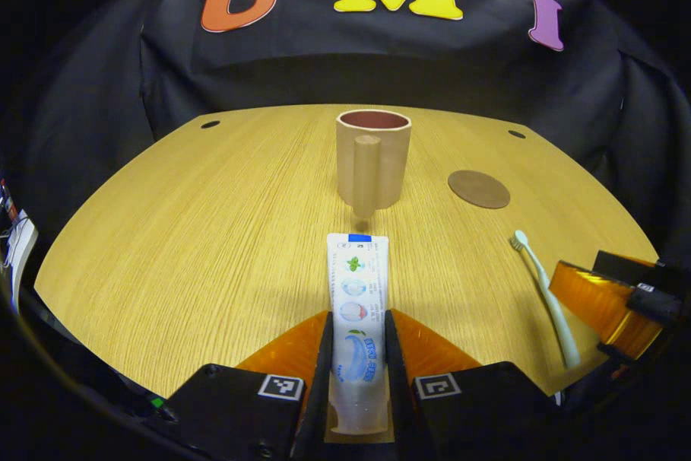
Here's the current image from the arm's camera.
> Could you tell me whether the tan cup would fit into a gap 39 millimeters wide? (Y/N)
N.
> At what distance from the camera does the wooden table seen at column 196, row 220 appear? Tell me briefly.
It's roughly 226 millimeters from the lens.
> How far do you reckon the toothbrush seen at column 552, row 302 is from the wooden table? Tell me briefly.
About 367 millimeters.
> What is the distance between the camera and the white toothpaste tube? Tell me briefly.
Depth: 138 millimeters.
